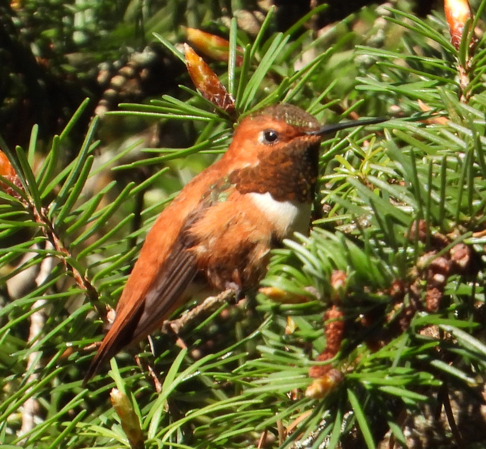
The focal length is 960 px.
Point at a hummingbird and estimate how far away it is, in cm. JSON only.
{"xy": [225, 222], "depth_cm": 19.4}
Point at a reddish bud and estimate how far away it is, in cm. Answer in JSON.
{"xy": [208, 81], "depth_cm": 16.9}
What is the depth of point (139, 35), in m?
0.21
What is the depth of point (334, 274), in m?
0.12
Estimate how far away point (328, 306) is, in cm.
12.5
